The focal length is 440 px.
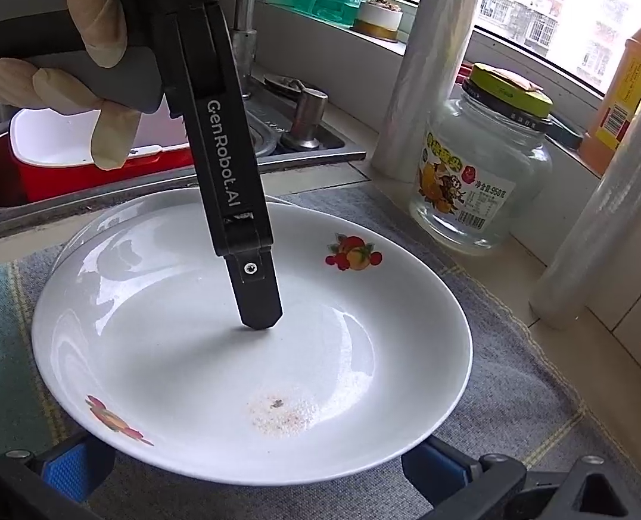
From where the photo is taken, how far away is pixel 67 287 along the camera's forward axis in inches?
5.77

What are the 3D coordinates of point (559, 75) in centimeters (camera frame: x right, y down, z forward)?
(29.5, -23.3, 45.4)

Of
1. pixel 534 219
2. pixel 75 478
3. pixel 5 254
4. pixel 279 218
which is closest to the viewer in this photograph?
pixel 75 478

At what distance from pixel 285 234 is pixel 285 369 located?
0.254ft

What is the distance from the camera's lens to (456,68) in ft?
1.262

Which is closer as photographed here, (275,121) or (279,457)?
(279,457)

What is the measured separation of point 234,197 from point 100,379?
3.02 inches

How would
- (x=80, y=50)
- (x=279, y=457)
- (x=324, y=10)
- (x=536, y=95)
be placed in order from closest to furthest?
1. (x=279, y=457)
2. (x=80, y=50)
3. (x=536, y=95)
4. (x=324, y=10)

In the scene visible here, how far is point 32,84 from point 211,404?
0.504ft

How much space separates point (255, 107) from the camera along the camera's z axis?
1.789 ft

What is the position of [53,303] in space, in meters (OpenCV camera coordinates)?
(-0.093, 0.013, 0.135)

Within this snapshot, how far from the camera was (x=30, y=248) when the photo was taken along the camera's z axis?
261mm

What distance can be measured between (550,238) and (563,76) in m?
0.221

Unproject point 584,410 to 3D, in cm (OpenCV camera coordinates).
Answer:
(19.7, 9.9, 26.8)

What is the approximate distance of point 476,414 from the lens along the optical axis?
239 millimetres

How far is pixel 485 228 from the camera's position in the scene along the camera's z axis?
36.4cm

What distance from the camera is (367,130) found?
1.814ft

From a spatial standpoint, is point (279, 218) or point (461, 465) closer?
point (461, 465)

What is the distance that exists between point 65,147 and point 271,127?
0.248 m

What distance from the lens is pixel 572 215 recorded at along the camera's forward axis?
377 mm

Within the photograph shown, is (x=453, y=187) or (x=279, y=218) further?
(x=453, y=187)

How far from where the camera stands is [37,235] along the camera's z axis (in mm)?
272

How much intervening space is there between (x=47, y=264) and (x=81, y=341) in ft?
0.454
